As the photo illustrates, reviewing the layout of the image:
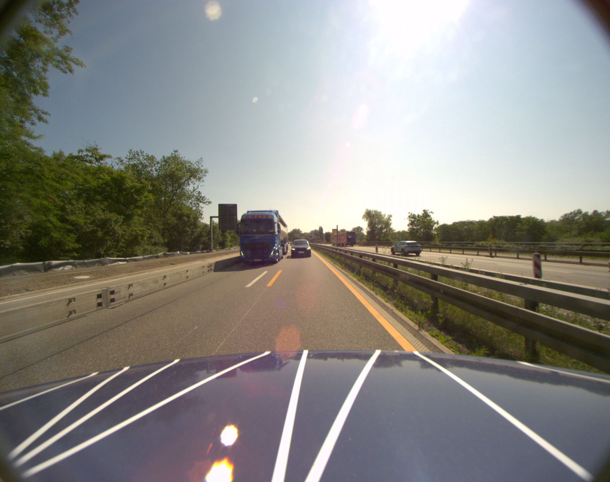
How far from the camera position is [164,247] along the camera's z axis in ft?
82.8

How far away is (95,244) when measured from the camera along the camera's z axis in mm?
17119

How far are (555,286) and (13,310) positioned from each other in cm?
1825

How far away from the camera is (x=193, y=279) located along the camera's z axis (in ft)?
31.4

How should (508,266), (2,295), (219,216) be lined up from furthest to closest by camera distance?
1. (219,216)
2. (508,266)
3. (2,295)

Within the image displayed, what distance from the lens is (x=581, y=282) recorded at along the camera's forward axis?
354 inches

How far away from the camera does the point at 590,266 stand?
1289 centimetres

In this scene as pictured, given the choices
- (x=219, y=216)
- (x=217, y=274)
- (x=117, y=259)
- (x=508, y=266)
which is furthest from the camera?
(x=219, y=216)

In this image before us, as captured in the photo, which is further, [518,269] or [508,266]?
[508,266]

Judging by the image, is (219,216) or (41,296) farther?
(219,216)

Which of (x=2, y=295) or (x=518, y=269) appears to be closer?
(x=2, y=295)

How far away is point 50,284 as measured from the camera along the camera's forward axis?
8.69 meters

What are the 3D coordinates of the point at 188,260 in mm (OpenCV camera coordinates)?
(-10454, 1521, 18980)

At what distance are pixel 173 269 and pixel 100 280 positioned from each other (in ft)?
16.0

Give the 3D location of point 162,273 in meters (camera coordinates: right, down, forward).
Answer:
(-8.77, 1.80, 13.04)

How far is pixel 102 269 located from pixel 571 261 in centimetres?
3092

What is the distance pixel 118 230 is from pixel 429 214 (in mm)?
50247

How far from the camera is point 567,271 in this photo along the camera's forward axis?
11.7 metres

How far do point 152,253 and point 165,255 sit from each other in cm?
222

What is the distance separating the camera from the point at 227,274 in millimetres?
11624

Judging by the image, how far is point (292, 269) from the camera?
12.4 meters

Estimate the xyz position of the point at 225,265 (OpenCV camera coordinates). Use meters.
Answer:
(-5.08, 1.35, 13.42)

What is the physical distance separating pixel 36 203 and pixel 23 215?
2.71 ft
